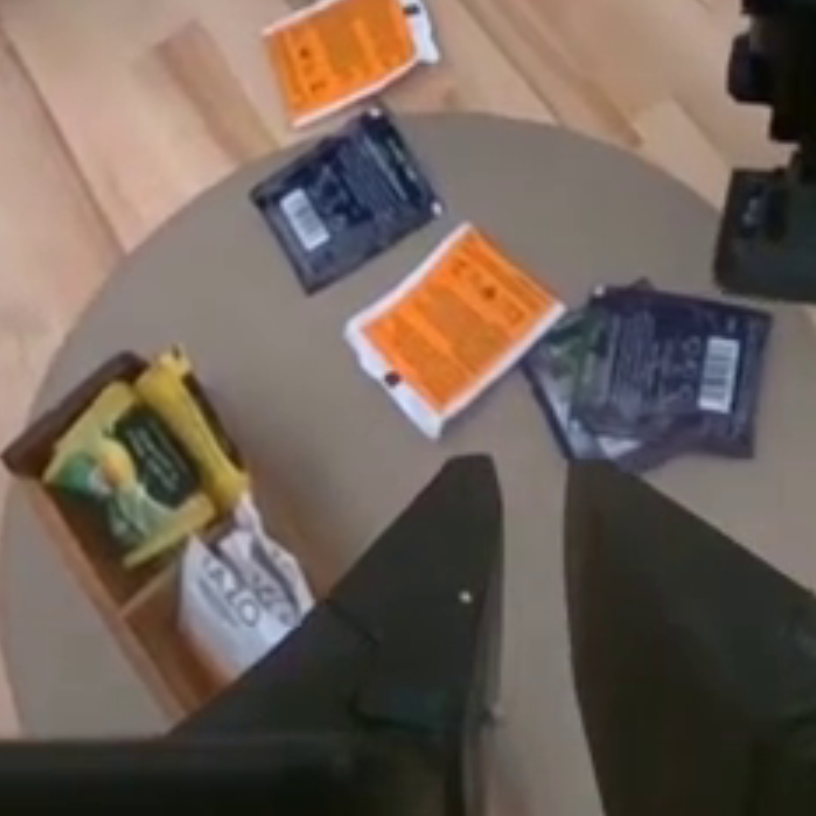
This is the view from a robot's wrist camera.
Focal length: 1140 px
measured depth of the orange packet located at x=460, y=320 = 500 mm.
the orange packet located at x=460, y=320_width = 80 mm.
object width the dark blue packet located at x=344, y=201 = 73 mm.
